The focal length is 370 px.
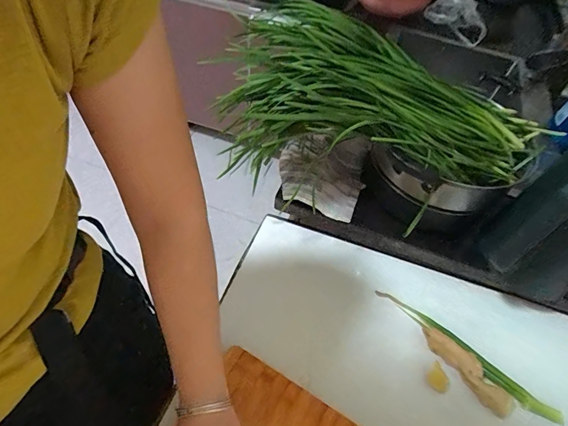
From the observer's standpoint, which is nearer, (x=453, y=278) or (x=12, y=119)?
(x=12, y=119)

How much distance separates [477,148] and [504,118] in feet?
0.313

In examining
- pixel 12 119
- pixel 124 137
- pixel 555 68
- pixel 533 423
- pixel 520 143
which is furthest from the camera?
pixel 555 68

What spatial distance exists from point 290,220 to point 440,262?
274mm

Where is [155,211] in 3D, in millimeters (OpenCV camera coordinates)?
(-120, -2, 347)

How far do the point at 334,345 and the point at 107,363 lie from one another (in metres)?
0.324

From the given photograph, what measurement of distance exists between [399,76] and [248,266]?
15.32 inches

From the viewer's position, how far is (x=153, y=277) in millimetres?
380

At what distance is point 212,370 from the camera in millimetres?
397

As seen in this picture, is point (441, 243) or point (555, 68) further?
point (555, 68)

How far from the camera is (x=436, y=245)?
61.4cm

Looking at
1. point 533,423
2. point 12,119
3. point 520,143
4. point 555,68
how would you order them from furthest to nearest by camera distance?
1. point 555,68
2. point 520,143
3. point 533,423
4. point 12,119

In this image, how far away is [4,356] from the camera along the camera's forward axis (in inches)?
12.94

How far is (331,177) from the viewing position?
0.658 m

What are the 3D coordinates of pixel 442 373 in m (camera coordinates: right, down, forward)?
(0.225, 0.227, 0.531)

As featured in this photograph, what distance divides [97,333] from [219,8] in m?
1.291

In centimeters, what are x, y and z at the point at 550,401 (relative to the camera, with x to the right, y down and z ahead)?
(37.3, 26.3, 52.4)

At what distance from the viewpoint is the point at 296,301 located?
628 millimetres

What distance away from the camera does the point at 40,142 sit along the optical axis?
8.82 inches

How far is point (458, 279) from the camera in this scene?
0.642m

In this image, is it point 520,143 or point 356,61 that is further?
point 520,143

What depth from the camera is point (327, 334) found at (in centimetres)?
60.1

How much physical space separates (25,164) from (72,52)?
7.3 centimetres
